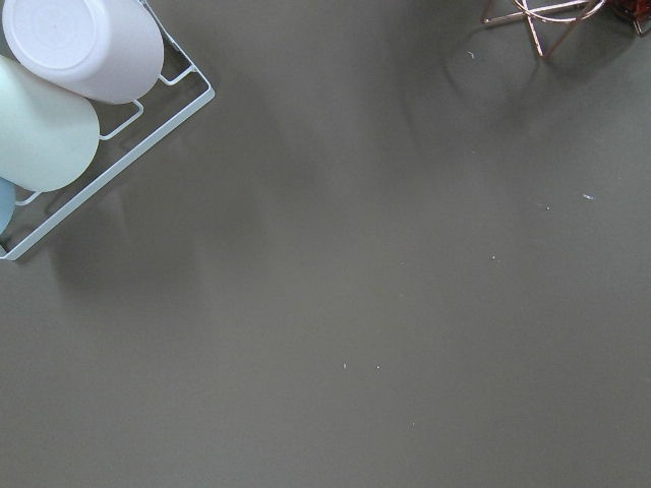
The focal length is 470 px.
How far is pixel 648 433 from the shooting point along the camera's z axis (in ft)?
1.214

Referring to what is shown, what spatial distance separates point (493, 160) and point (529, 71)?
0.281ft

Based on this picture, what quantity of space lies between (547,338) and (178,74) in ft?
1.259

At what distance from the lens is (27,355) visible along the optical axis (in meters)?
0.393

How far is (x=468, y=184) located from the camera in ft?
1.308

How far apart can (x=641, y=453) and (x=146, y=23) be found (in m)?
0.481

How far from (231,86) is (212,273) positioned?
0.165 metres

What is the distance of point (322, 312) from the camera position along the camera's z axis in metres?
0.390

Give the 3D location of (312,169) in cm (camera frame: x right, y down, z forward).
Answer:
(-1.1, -6.6, 40.5)

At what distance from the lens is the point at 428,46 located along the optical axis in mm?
415

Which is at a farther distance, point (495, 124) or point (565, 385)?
point (495, 124)

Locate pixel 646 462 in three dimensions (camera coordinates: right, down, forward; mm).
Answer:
(251, 169, 367)

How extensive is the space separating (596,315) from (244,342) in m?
0.287

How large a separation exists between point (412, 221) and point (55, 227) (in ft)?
1.001

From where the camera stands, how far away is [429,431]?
0.375 metres

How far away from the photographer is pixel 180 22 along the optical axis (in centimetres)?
42.5

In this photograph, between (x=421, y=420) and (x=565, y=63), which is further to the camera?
(x=565, y=63)

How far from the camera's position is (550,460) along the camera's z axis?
0.370 m

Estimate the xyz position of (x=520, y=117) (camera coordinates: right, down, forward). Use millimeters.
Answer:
(166, -111, 404)

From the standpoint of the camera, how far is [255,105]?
0.413 m

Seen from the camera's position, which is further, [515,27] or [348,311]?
[515,27]
